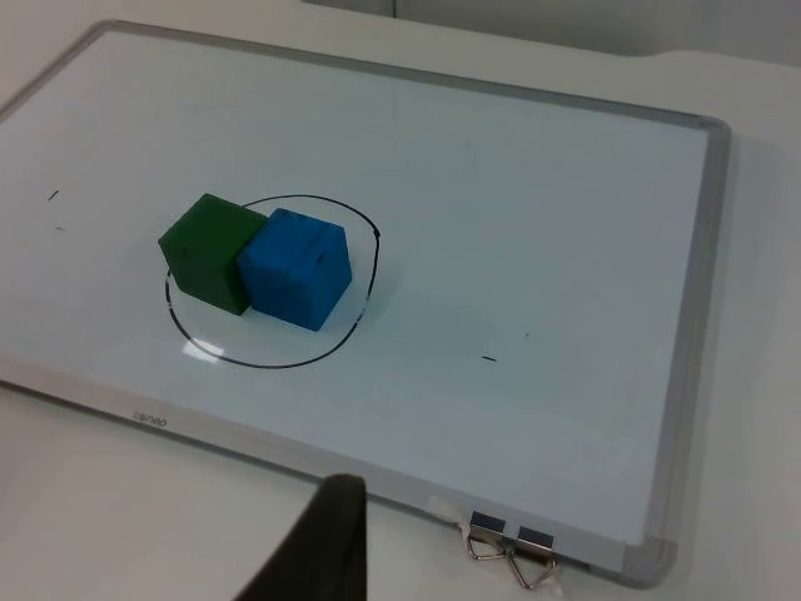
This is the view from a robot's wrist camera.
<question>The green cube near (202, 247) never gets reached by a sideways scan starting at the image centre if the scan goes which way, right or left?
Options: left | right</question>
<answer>right</answer>
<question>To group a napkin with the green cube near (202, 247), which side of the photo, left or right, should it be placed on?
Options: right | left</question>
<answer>left</answer>
